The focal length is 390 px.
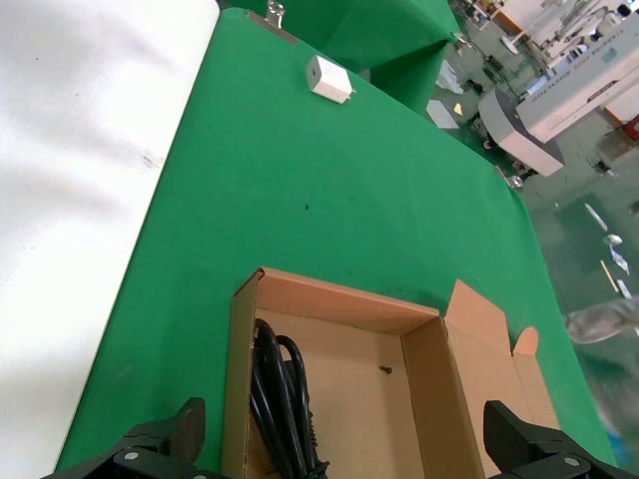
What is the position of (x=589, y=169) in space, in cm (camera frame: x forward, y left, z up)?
(443.7, -307.1, 83.7)

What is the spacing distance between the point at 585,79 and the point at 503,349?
2789mm

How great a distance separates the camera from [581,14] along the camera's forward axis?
476.9cm

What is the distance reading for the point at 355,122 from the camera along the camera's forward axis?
54.2cm

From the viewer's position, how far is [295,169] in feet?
1.383

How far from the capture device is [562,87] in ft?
8.555

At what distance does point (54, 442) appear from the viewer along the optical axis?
202 mm

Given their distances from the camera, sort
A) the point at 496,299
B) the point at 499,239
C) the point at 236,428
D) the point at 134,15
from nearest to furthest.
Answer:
the point at 236,428, the point at 134,15, the point at 496,299, the point at 499,239

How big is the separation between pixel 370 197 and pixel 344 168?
0.047 meters

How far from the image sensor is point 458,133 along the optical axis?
2.756 meters

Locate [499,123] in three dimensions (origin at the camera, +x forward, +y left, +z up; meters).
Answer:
(2.770, -1.269, 0.848)

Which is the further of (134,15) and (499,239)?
(499,239)

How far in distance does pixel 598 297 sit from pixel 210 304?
3217 mm

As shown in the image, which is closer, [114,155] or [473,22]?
[114,155]

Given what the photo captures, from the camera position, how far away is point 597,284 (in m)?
2.849

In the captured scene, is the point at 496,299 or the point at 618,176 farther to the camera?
the point at 618,176

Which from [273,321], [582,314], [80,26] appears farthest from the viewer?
[582,314]

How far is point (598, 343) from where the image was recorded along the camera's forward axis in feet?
8.019

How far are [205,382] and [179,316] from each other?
0.048 metres

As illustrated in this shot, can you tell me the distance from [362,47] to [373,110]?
1.871 feet

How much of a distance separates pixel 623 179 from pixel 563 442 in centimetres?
634.9

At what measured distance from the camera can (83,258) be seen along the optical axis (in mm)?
255

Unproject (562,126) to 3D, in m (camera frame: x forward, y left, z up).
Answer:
(2.719, -1.691, 0.814)
